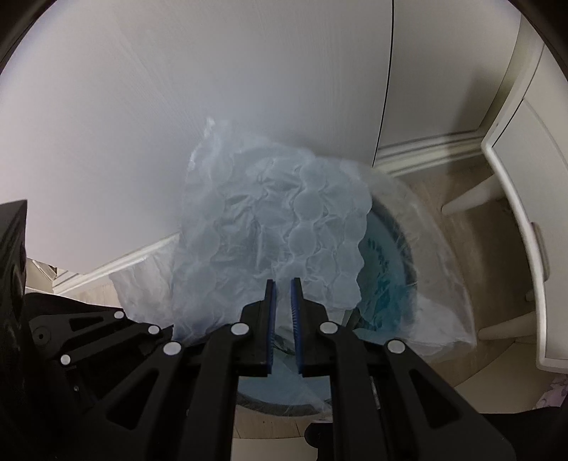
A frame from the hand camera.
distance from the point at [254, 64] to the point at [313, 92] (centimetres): 8
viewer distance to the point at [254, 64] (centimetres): 17
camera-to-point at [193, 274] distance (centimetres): 11
